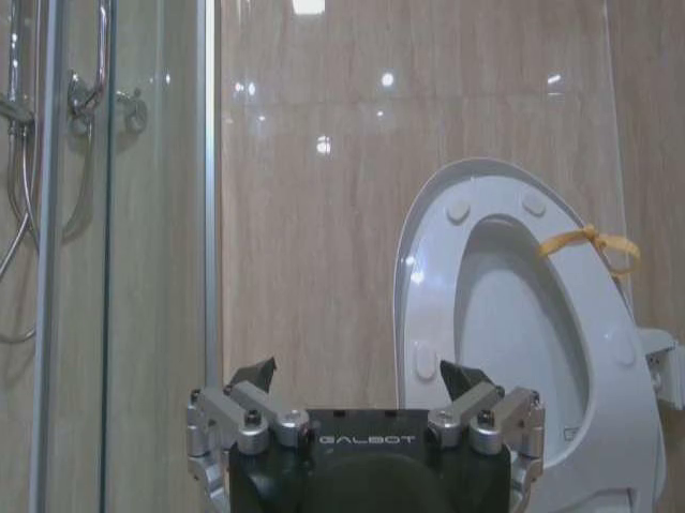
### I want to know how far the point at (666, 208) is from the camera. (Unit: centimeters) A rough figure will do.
82

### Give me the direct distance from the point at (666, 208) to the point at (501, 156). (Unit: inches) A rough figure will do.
15

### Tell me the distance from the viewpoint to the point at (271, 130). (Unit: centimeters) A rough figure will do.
94

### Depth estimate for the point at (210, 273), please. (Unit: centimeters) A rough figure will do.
85

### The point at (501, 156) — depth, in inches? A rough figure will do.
36

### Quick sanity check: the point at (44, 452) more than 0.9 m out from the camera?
no

